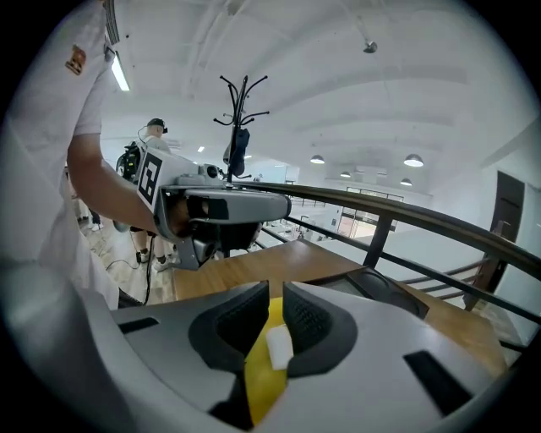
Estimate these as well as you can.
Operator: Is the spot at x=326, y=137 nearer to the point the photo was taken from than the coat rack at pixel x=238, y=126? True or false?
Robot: false
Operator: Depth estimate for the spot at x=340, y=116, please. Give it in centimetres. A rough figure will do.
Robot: Looks like 354 centimetres.
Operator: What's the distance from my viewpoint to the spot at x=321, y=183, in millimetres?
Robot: Looks like 7499 millimetres.
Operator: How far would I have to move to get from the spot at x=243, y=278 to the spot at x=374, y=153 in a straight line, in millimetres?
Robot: I'd say 7515 millimetres.
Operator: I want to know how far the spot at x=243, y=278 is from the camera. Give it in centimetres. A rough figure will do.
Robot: The depth is 36 centimetres.
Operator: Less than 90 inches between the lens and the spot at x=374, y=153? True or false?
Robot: false
